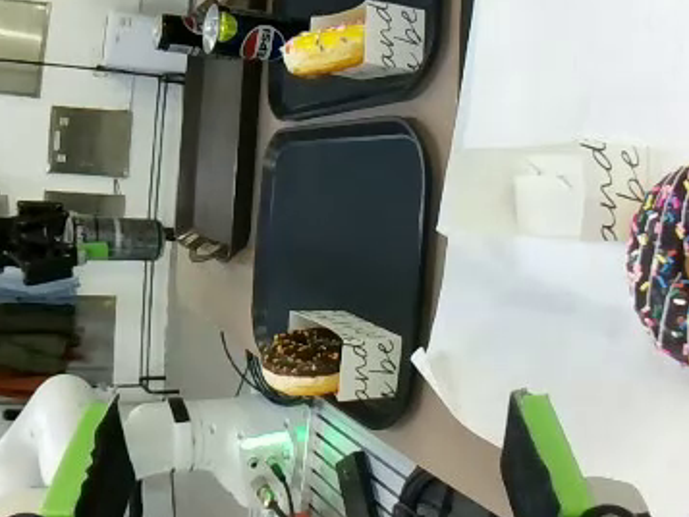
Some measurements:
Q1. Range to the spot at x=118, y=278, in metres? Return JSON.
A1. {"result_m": 3.846}

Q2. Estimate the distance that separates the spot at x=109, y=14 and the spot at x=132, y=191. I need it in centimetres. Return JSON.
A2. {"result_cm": 102.2}

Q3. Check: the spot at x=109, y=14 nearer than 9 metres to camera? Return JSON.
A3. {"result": true}

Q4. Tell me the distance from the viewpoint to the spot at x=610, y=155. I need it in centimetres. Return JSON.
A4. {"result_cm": 34.2}

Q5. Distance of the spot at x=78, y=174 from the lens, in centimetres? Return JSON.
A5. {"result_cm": 366.5}

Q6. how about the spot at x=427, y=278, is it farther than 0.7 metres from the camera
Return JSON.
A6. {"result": false}

